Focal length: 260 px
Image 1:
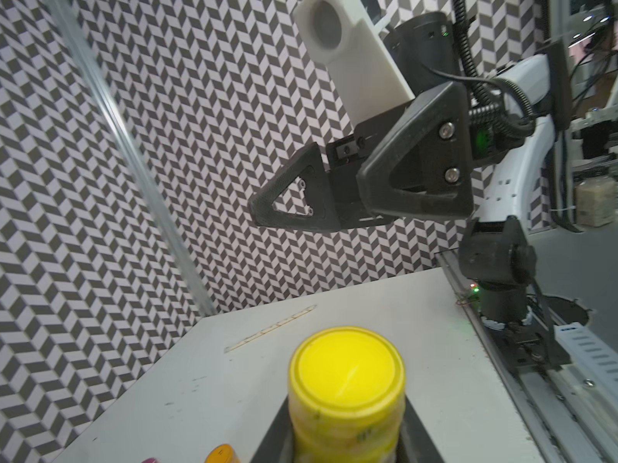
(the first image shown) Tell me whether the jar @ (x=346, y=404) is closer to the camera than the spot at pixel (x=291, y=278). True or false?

True

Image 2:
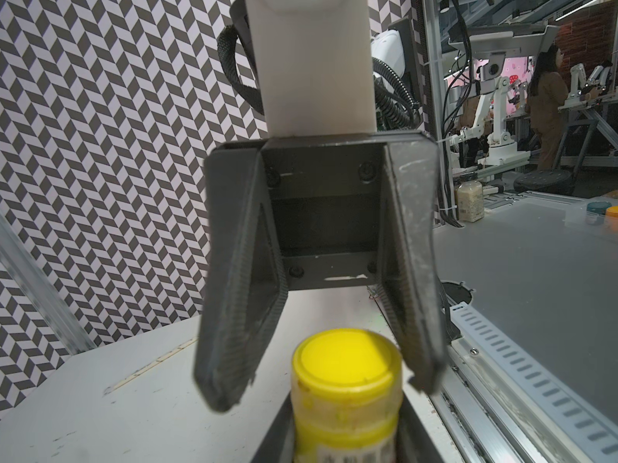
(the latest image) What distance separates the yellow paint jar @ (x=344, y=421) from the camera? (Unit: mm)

61 mm

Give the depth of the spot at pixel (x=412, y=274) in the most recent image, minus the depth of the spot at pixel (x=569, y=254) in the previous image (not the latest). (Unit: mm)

-379 mm

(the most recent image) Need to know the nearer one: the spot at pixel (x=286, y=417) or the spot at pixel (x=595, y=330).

The spot at pixel (x=286, y=417)

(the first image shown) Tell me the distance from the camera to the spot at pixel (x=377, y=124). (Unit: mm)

174 mm

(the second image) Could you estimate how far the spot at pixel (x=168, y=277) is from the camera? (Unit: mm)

677 mm

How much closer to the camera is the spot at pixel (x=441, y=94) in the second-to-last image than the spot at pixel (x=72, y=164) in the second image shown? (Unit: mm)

473 mm

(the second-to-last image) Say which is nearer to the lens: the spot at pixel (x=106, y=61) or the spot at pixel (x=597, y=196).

The spot at pixel (x=597, y=196)

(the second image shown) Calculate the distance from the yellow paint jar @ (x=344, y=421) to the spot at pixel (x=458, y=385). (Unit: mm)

287 mm

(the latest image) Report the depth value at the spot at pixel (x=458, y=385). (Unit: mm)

268 mm

